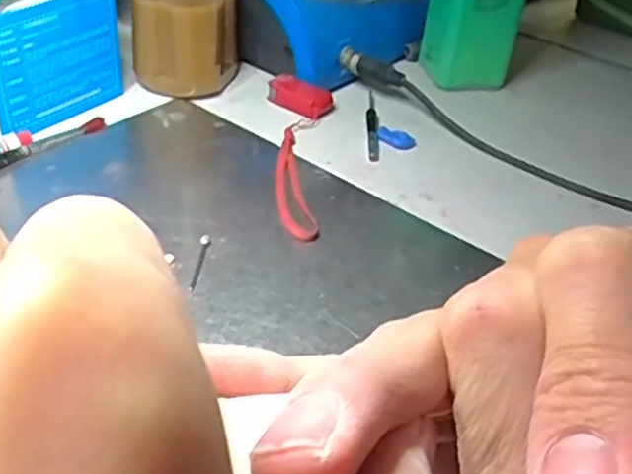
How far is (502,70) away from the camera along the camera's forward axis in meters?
0.514

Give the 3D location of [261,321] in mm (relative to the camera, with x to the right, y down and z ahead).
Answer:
(-25, 38, 313)

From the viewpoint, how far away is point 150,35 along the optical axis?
46.0 centimetres

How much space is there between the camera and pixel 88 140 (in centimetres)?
42.9

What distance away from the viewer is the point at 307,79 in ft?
1.619

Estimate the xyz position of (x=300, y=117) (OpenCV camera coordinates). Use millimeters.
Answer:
(-10, -81, 463)

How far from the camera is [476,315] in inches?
4.70

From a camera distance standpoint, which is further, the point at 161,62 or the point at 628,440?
the point at 161,62

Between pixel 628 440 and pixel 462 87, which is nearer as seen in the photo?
pixel 628 440

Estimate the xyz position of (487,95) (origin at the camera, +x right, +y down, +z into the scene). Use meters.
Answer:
(0.128, -0.107, 0.526)

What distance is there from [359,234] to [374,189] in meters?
0.050

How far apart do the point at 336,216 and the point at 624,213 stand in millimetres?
176

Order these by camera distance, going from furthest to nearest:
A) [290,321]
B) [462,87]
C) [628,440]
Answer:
1. [462,87]
2. [290,321]
3. [628,440]

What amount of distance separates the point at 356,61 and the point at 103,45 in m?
0.178

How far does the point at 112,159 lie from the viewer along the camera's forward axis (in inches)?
16.11

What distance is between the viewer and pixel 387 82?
48.9 cm

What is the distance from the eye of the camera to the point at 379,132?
18.14 inches

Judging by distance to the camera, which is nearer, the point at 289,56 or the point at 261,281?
the point at 261,281

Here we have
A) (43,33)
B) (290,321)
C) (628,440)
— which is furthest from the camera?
(43,33)

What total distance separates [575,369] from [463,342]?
0.019 m

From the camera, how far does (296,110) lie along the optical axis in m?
0.476

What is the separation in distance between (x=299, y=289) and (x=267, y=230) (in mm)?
47

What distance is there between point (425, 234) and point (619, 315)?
273 millimetres
